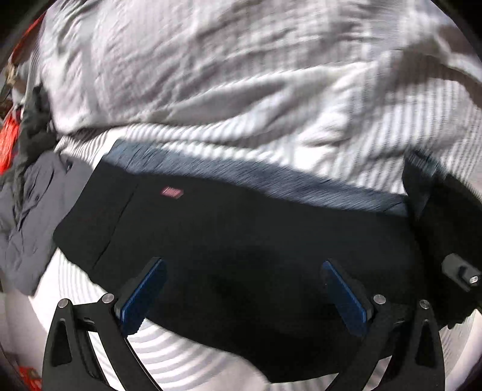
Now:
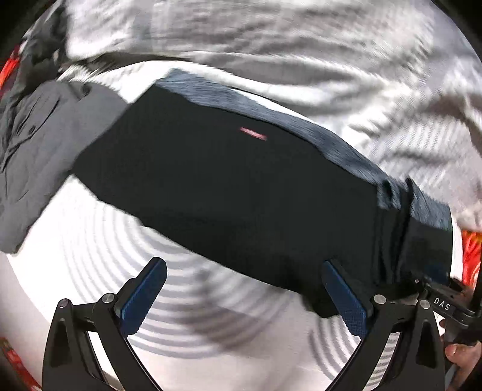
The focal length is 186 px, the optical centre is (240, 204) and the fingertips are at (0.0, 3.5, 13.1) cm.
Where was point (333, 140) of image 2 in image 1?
[272, 171]
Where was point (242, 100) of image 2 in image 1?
[167, 158]
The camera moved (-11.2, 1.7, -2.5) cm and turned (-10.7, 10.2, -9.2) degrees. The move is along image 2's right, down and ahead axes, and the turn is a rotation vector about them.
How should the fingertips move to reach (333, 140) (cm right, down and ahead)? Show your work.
In image 1: (272, 171)
Lens distortion: too large to triangulate
Estimated depth ~ 20.6 cm
Right of the camera ~ 12.0 cm
Down from the camera ~ -8.3 cm
Offset = (right, down, depth) - fingertips = (12.0, -8.3, 20.6) - (0.0, 3.5, 13.1) = (12.0, -11.8, 7.5) cm
Between the fingers? no
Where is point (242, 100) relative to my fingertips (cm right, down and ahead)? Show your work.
In image 1: (167, 158)
Lens distortion: large, but it mostly cancels out here
With the camera's turn undone = (167, 158) rotated by (10.7, -10.2, 9.2) degrees = (131, 96)
Shift in x = 131 - 242 = -111 px
Pixels from centre = 131 - 240 = -109 px
Depth = (focal length * move right - pixels from centre * move ahead) / shift = (186 * (-11.2) - (-109) * (-2.5)) / (-111) = (-2083.2 - 272.5) / (-111) = -2355.7 / (-111) = 21.2 cm
Right of the camera ~ 0.3 cm
Down from the camera ~ -13.5 cm
Offset = (right, down, depth) - fingertips = (0.3, -13.5, 21.2) - (0.0, 3.5, 13.1) = (0.3, -17.0, 8.1) cm
Between the fingers? no
